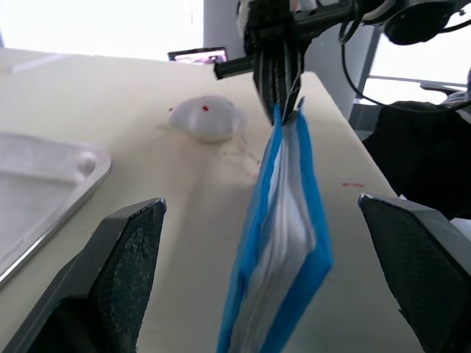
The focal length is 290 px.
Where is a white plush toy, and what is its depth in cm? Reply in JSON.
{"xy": [208, 118], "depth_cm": 32.3}
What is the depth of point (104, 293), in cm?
5.9
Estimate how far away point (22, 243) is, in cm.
15.9
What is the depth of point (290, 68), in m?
0.21
